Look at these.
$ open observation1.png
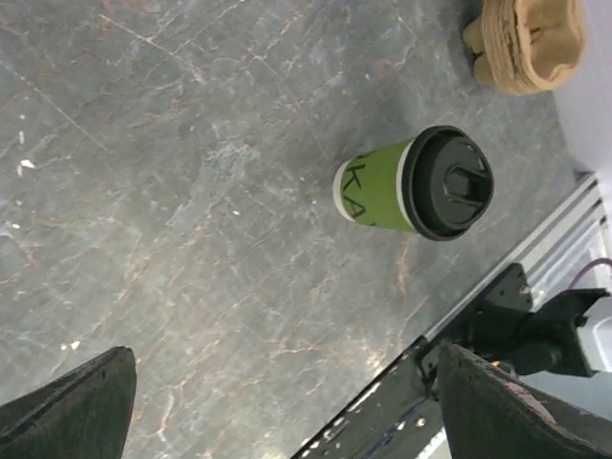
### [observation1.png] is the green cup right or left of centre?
Right.

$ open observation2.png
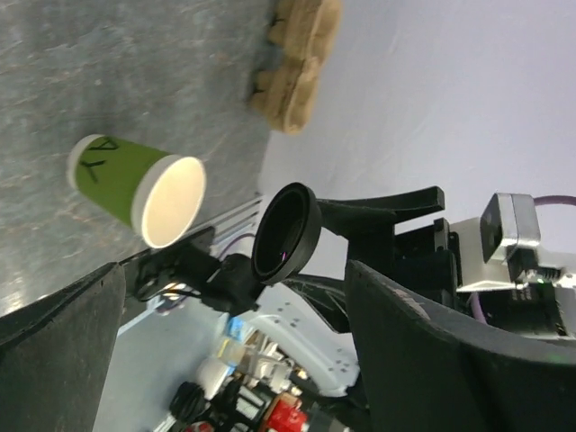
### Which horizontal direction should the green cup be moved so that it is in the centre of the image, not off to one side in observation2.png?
Right.

